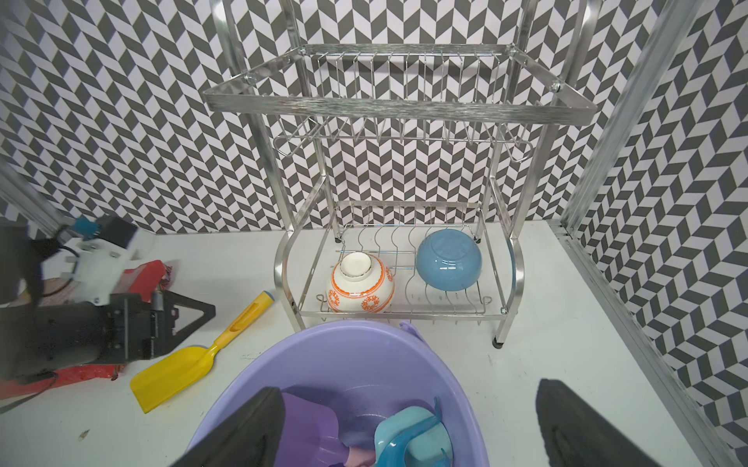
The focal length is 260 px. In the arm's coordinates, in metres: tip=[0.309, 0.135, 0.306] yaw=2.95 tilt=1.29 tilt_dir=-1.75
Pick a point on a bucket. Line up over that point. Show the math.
Bucket: pixel (348, 332)
Spot straight below the gripper: below the picture
Error right in the picture ≈ -0.050 m
Error up in the picture ≈ 0.095 m
Picture right, in the arm's axes = (cos(yaw), sin(yaw)) = (cos(2.95), sin(2.95)) = (-0.982, 0.190)
Picture up, in the arm's axes = (-sin(yaw), cos(yaw)) = (-0.190, -0.982)
Move = error right × picture right + error up × picture up = -0.050 × (-0.982, 0.190) + 0.095 × (-0.190, -0.982) = (0.031, -0.103) m
New position = tip + move = (0.309, 0.135) + (0.031, -0.103) = (0.340, 0.032) m
Distance to move = √(0.031² + (-0.103)²) = 0.108 m
Already lined up (within 0.02 m)? 0.108 ≥ 0.02, so no
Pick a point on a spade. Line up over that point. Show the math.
Spade: pixel (176, 377)
Spot straight below the gripper: below the picture
Error right in the picture ≈ -0.328 m
Error up in the picture ≈ 0.117 m
Picture right, in the arm's axes = (cos(yaw), sin(yaw)) = (cos(2.95), sin(2.95)) = (-0.982, 0.190)
Picture up, in the arm's axes = (-sin(yaw), cos(yaw)) = (-0.190, -0.982)
Move = error right × picture right + error up × picture up = -0.328 × (-0.982, 0.190) + 0.117 × (-0.190, -0.982) = (0.300, -0.177) m
New position = tip + move = (0.309, 0.135) + (0.300, -0.177) = (0.609, -0.042) m
Distance to move = √(0.300² + (-0.177)²) = 0.348 m
Already lined up (within 0.02 m)? 0.348 ≥ 0.02, so no
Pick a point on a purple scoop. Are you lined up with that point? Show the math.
Purple scoop: pixel (307, 421)
Spot straight below the gripper: below the picture
Error right in the picture ≈ -0.093 m
Error up in the picture ≈ 0.041 m
Picture right, in the arm's axes = (cos(yaw), sin(yaw)) = (cos(2.95), sin(2.95)) = (-0.982, 0.190)
Picture up, in the arm's axes = (-sin(yaw), cos(yaw)) = (-0.190, -0.982)
Move = error right × picture right + error up × picture up = -0.093 × (-0.982, 0.190) + 0.041 × (-0.190, -0.982) = (0.084, -0.058) m
New position = tip + move = (0.309, 0.135) + (0.084, -0.058) = (0.393, 0.077) m
Distance to move = √(0.084² + (-0.058)²) = 0.102 m
Lined up (within 0.02 m)? 0.102 ≥ 0.02, so no
